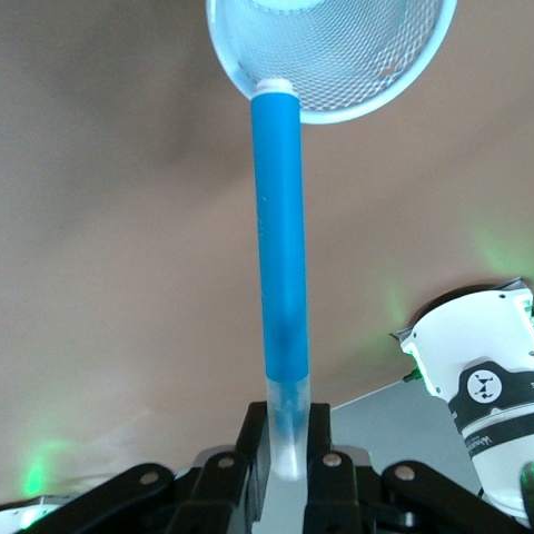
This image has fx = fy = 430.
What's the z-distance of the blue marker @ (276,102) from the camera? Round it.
Around 12 cm
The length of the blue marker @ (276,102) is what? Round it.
Around 13 cm
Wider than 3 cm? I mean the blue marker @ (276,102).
Nope
